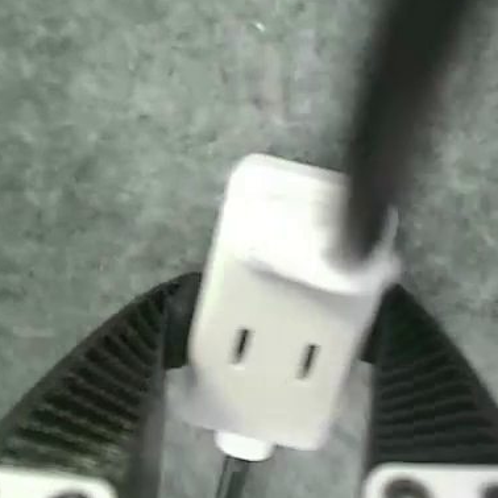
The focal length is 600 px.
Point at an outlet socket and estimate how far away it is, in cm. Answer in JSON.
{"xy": [286, 318], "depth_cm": 11.2}
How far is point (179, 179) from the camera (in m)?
0.133
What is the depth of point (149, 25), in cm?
12.8
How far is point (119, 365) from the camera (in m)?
0.098
